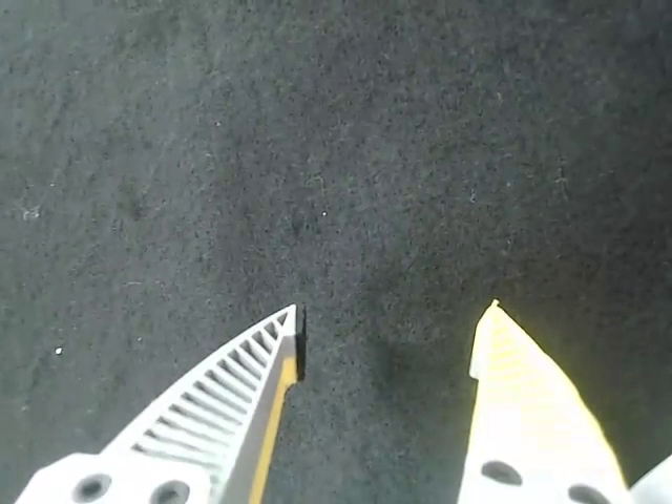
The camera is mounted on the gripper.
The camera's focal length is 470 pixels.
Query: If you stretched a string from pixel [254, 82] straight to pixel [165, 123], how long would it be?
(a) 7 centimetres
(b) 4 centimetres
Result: (b) 4 centimetres
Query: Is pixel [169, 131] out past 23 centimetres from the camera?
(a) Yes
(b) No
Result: (b) No
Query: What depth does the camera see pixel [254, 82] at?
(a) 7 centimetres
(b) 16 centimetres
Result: (b) 16 centimetres
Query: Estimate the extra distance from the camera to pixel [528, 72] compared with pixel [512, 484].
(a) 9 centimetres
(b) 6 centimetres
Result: (b) 6 centimetres
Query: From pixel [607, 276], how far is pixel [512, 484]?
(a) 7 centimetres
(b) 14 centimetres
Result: (a) 7 centimetres
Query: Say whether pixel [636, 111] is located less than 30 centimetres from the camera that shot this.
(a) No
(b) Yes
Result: (b) Yes
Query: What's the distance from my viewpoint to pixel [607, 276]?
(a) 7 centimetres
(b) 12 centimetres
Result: (b) 12 centimetres
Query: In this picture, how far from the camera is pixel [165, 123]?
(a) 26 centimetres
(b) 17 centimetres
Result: (b) 17 centimetres
